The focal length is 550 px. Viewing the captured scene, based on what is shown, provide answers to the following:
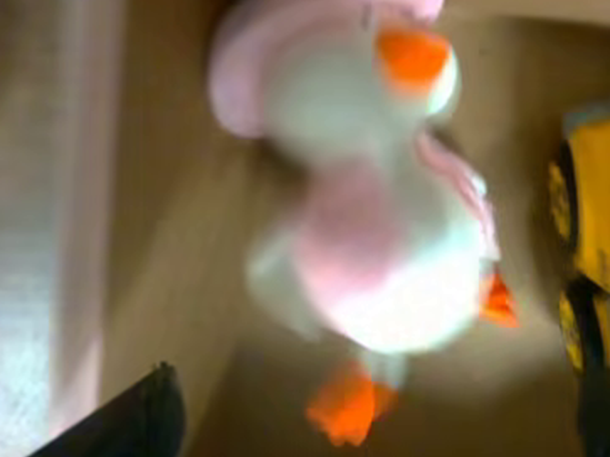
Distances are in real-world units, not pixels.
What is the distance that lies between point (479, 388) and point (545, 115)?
0.100 meters

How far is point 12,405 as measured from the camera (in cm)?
25.5

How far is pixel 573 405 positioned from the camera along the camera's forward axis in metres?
0.187

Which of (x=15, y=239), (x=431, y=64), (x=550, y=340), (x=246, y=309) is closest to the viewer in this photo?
(x=431, y=64)

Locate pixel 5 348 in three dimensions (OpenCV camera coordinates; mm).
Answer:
(-125, 50, 249)

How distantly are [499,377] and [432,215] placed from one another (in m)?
0.088

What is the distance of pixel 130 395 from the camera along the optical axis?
0.086 meters

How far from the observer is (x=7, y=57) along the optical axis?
0.706 ft

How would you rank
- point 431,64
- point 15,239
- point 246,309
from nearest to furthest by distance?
point 431,64
point 246,309
point 15,239

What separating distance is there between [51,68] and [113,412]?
0.555 feet

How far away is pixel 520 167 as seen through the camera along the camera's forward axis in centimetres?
17.3

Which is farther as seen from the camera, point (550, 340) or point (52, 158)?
point (52, 158)

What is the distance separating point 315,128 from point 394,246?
1.43 inches

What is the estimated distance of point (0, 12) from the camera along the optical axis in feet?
0.693

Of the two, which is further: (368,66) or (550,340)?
(550,340)

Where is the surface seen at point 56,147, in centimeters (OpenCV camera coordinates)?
(-9.4, -3.2, 21.8)

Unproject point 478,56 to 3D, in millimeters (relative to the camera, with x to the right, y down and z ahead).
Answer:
(56, -55, 167)

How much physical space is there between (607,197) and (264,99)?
9.1 cm

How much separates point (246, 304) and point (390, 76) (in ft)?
0.365

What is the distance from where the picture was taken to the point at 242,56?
14.4 centimetres

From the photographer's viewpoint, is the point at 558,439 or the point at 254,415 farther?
the point at 254,415

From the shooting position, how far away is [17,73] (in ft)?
0.708

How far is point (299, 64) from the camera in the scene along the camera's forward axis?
0.137 m
